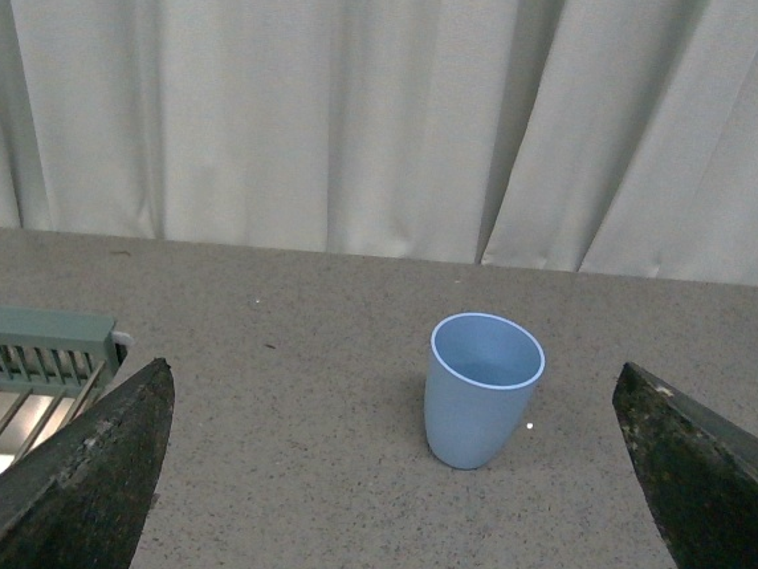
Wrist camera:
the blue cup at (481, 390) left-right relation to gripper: Right
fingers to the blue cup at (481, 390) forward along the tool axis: 18.3 centimetres
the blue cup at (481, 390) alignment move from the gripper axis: Right 8.2 centimetres, down 16.2 centimetres
